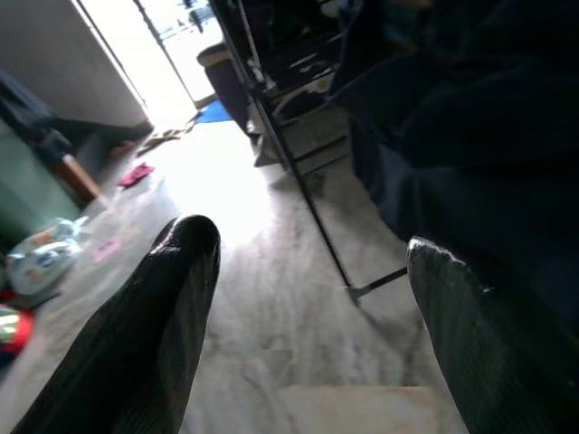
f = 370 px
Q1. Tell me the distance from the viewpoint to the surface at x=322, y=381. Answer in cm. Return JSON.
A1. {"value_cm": 83.9}

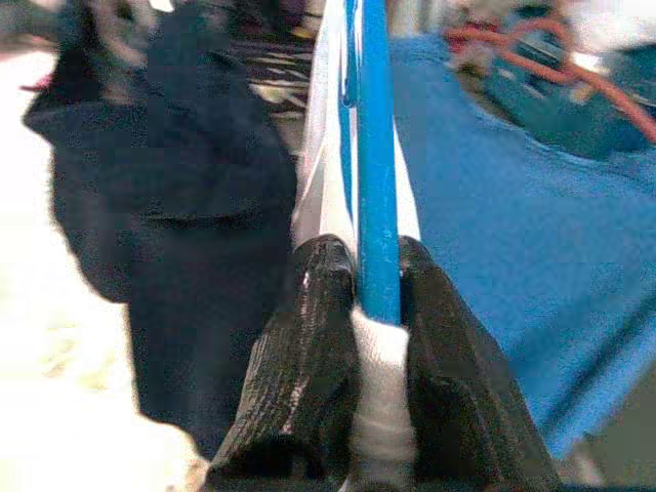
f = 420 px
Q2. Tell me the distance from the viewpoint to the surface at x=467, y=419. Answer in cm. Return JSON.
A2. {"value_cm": 5.5}

